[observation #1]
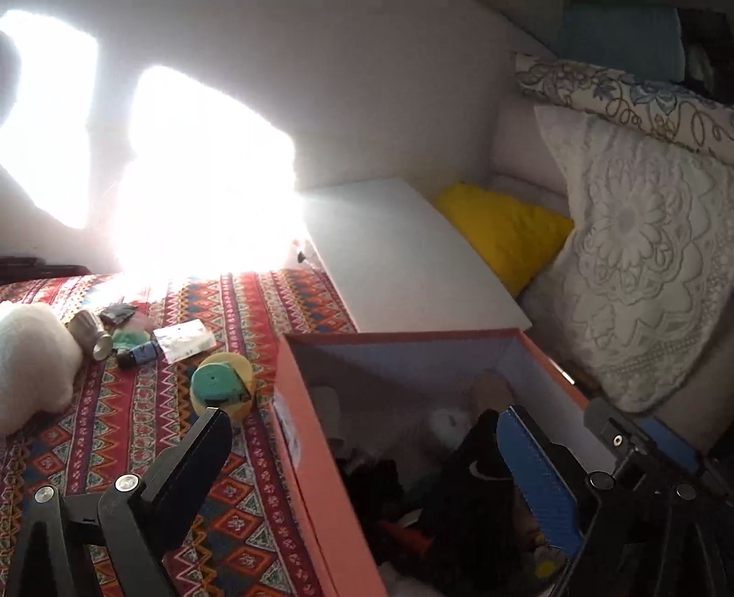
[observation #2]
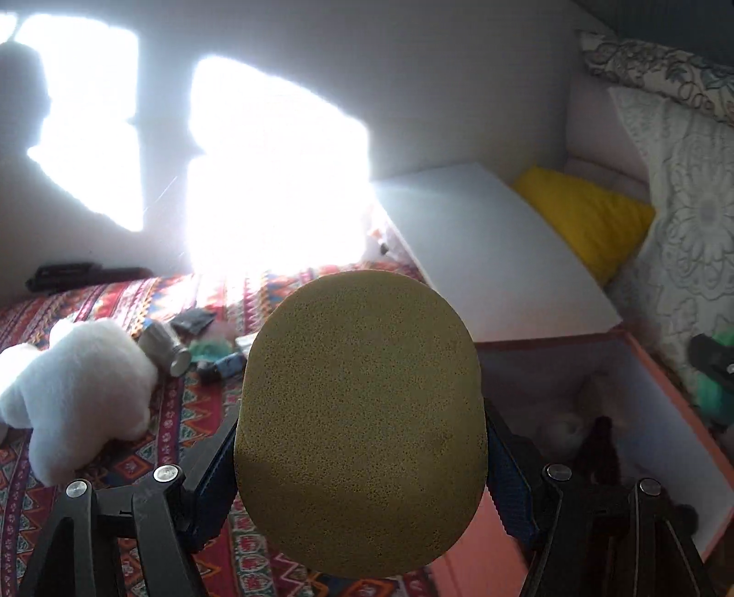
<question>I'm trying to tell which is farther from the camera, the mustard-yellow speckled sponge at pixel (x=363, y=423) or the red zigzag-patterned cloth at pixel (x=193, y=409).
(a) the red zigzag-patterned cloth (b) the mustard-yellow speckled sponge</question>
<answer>(a)</answer>
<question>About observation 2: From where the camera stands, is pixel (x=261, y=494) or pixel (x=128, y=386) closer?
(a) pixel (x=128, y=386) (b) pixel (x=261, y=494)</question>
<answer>(b)</answer>
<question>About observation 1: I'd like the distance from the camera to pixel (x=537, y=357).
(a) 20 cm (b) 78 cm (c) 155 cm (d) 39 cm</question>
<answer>(d)</answer>
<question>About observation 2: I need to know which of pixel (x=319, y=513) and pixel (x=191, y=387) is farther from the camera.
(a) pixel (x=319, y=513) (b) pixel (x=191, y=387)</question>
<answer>(b)</answer>
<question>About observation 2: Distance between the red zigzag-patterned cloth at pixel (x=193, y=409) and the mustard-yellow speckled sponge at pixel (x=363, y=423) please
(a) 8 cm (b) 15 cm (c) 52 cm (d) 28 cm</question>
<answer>(d)</answer>
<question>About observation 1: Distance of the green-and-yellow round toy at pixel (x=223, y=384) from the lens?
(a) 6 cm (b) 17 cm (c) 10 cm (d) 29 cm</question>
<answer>(d)</answer>
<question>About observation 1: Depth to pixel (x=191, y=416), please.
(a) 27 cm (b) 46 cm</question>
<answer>(a)</answer>
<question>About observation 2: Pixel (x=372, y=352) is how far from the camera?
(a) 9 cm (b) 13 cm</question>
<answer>(a)</answer>
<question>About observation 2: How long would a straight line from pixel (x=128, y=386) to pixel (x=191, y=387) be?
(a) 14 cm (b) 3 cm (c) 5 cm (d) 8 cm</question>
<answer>(d)</answer>
